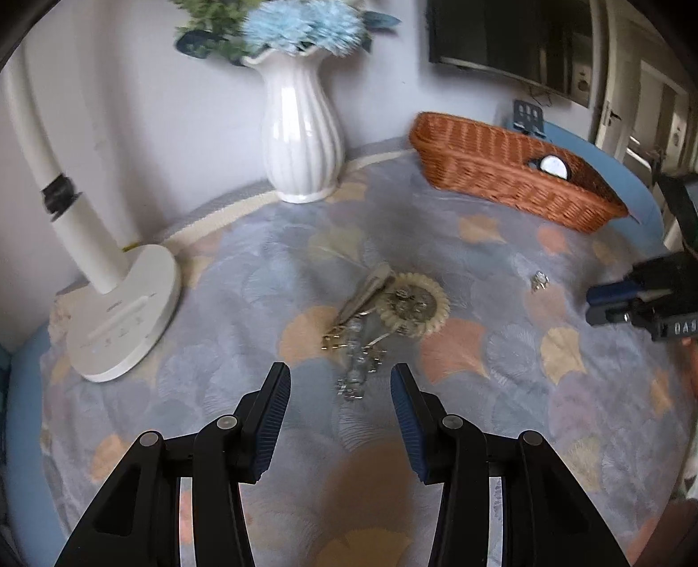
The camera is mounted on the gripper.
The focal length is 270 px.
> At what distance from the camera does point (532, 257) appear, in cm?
approximately 22.7cm
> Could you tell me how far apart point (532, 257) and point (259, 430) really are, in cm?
approximately 27.0cm
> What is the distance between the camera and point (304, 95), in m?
approximately 0.209m
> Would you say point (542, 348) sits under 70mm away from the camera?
no
